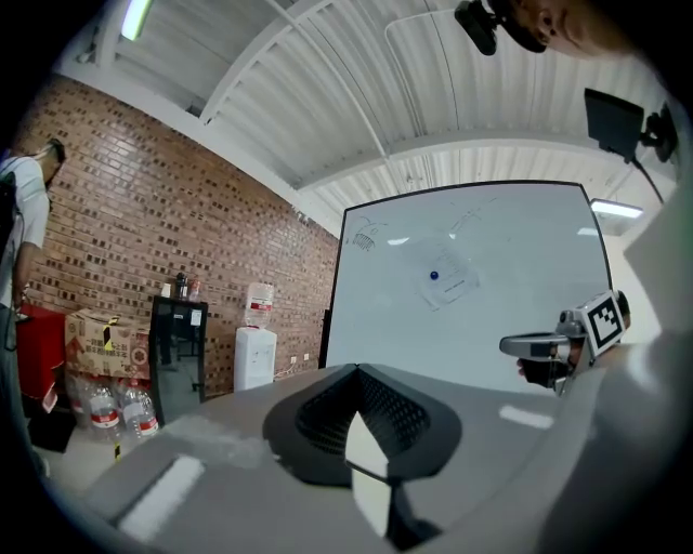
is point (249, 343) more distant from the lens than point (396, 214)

Yes.

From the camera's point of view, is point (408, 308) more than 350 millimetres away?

Yes.

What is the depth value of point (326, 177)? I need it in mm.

1671 millimetres.

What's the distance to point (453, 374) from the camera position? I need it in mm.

430 millimetres.

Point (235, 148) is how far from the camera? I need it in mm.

1180 millimetres.

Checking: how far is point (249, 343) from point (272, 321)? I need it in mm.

579 millimetres.

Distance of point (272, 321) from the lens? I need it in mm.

1754 millimetres.

